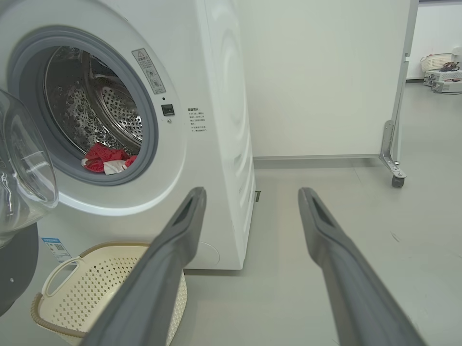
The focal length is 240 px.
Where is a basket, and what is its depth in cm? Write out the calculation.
Position in the image: (66, 309)
Edges: (49, 330), (111, 243)
Apparent size = sqrt((111 - 49)^2 + (330 - 243)^2) = 107 px
Actual size: about 22.7 cm
Distance from the camera = focal length * actual size / apparent size = 240 * 22.7 / 107 = 50.9 cm
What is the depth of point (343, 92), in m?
0.900
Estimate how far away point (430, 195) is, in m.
0.849
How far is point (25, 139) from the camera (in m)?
0.395
